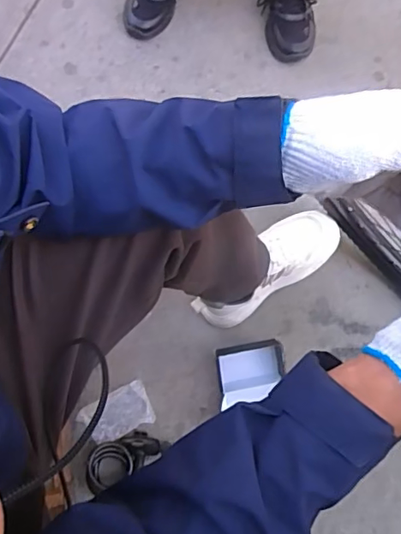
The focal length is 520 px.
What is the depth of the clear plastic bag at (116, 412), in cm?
93.5
